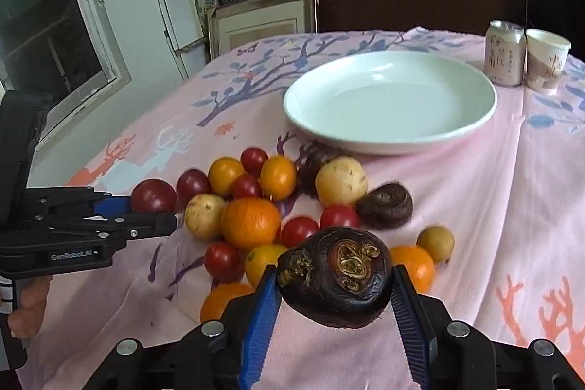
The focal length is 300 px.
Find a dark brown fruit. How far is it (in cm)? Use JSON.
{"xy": [333, 278], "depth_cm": 10.7}
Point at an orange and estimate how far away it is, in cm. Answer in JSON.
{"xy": [417, 261], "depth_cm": 17.5}
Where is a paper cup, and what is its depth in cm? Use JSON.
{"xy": [547, 48], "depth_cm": 29.6}
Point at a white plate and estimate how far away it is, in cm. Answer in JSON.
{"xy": [379, 103], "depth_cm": 36.6}
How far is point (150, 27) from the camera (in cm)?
106.9
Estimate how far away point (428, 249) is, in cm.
19.1
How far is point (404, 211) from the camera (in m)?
0.22
